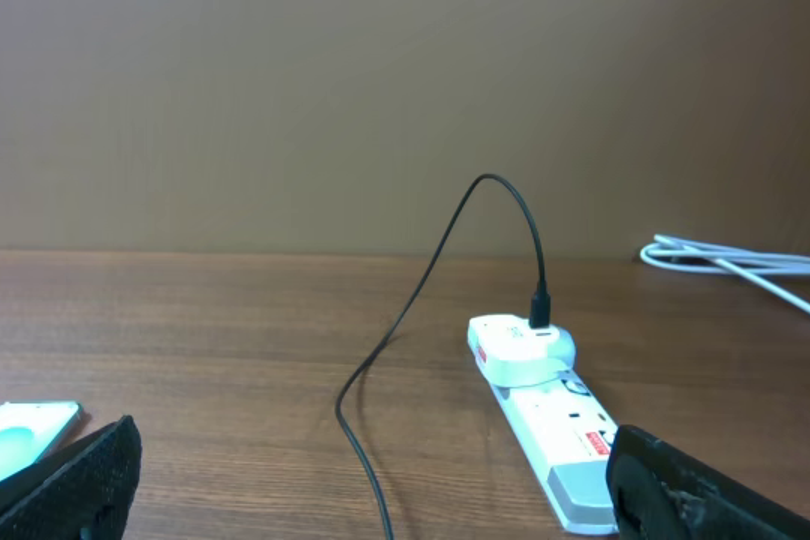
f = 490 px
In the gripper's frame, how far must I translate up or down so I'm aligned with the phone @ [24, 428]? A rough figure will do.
down: 18 cm
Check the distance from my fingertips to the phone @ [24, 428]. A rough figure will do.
approx. 37 cm
